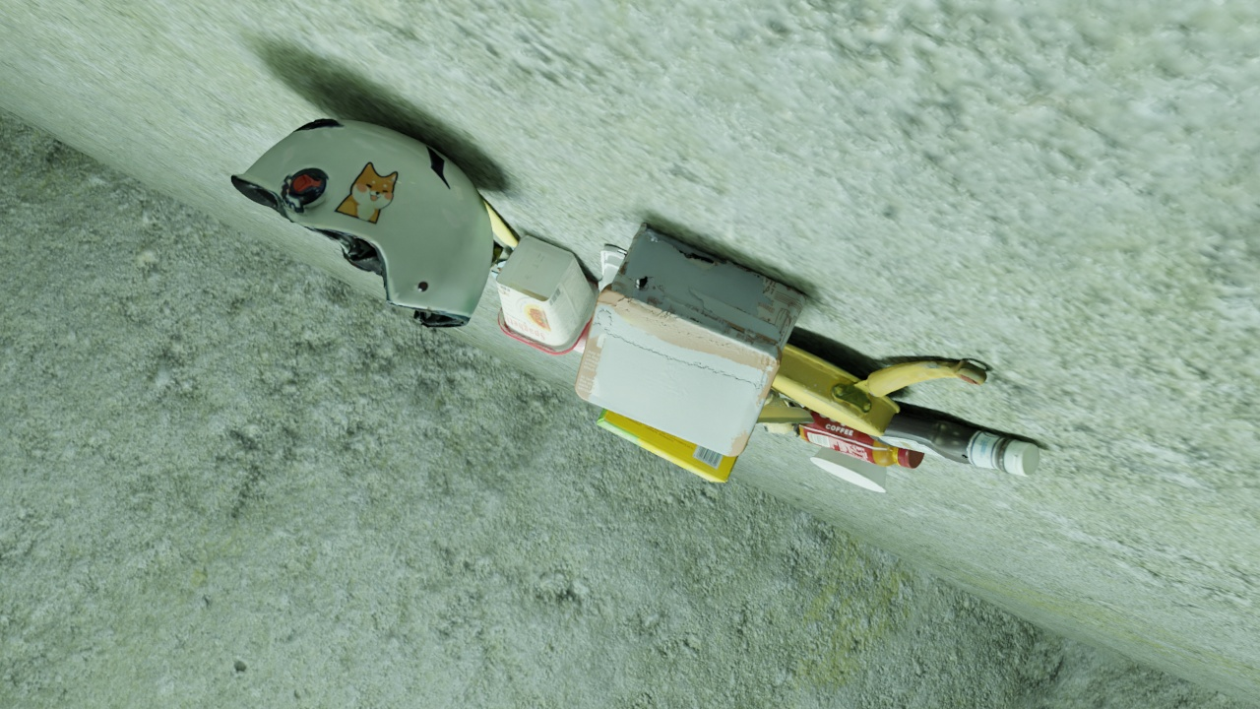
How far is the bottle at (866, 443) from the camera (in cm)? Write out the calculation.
Opposite edges: (800, 424), (915, 468)
Physical size ≈ 16.4 cm
Apparent size = √((915 - 800)² + (468 - 424)²) = 123 px
Focal length ≈ 900 px
Distance = focal length × physical size / apparent size = 900 × 16.4 / 123 = 120.0 cm
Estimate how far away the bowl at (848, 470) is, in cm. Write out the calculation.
Opposite edges: (811, 457), (885, 482)
Physical size ≈ 11.7 cm
Apparent size = √((885 - 811)² + (482 - 457)²) = 78 px
Distance = focal length × physical size / apparent size = 900 × 11.7 / 78 = 135.0 cm
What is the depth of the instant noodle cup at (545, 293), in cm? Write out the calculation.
Opposite edges: (500, 270), (590, 318)
Physical size ≈ 13.0 cm
Apparent size = √((590 - 500)² + (318 - 270)²) = 102 px
Distance = focal length × physical size / apparent size = 900 × 13.0 / 102 = 114.7 cm
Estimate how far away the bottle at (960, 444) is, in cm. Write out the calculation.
Opposite edges: (889, 421), (1039, 460)
Physical size ≈ 17.4 cm
Apparent size = √((1039 - 889)² + (460 - 421)²) = 155 px
Distance = focal length × physical size / apparent size = 900 × 17.4 / 155 = 101.0 cm
